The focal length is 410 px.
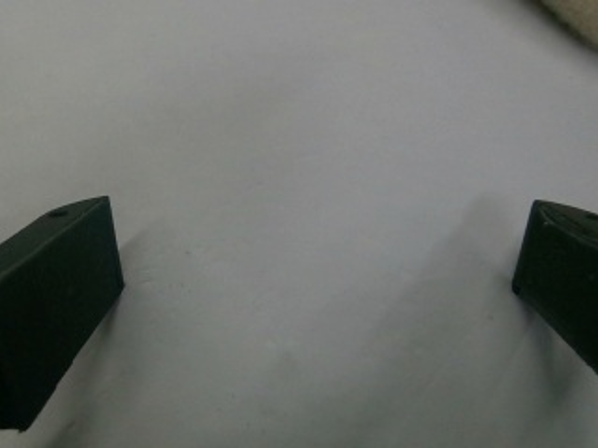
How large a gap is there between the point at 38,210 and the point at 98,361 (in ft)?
0.140

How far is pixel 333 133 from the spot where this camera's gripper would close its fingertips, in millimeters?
27

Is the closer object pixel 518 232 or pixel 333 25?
pixel 518 232

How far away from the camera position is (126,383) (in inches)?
3.38

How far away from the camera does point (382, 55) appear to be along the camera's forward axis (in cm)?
12.7

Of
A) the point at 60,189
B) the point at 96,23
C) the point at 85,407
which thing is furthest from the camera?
the point at 96,23

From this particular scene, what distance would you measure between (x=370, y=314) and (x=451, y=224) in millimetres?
32

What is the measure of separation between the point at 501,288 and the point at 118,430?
9.1 centimetres

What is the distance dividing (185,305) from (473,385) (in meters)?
0.066

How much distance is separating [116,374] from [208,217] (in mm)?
41

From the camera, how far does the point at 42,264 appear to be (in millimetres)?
61

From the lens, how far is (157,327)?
9.1cm

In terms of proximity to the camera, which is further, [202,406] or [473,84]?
[473,84]

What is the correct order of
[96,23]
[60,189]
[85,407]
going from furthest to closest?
1. [96,23]
2. [60,189]
3. [85,407]

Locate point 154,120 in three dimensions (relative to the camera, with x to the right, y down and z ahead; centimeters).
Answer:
(-4.1, -2.9, 11.3)

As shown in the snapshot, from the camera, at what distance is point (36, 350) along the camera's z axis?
6.0 centimetres

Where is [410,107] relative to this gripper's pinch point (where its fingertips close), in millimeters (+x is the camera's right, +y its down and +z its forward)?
(25, -36, 7)

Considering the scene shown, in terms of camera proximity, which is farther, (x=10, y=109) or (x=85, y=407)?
(x=10, y=109)

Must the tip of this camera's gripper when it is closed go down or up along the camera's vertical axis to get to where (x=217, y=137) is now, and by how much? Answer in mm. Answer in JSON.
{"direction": "up", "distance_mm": 26}

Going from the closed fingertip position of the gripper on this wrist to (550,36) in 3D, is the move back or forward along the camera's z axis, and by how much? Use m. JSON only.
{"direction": "forward", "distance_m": 0.021}

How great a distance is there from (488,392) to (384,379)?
2.3cm

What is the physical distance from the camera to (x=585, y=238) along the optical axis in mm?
66

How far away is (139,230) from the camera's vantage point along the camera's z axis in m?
0.100

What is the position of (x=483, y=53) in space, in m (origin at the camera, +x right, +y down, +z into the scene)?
(0.058, -0.054, 0.129)

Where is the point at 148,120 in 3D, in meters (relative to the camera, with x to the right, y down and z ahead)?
(-0.042, -0.029, 0.113)

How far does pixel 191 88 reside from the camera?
118 mm

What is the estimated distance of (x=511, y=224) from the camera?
4.10 inches
